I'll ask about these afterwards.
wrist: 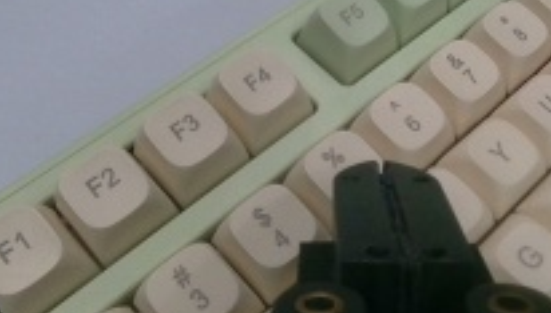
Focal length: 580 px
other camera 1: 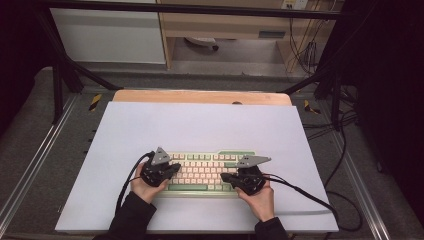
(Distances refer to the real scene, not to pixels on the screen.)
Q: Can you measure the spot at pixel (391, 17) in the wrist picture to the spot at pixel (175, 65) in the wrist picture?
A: 2.8 inches
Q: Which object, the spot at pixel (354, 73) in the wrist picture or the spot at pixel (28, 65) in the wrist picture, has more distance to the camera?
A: The spot at pixel (28, 65) in the wrist picture
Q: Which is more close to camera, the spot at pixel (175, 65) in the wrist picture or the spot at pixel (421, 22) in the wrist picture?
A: The spot at pixel (421, 22) in the wrist picture
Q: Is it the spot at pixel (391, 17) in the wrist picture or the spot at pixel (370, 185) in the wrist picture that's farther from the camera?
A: The spot at pixel (391, 17) in the wrist picture
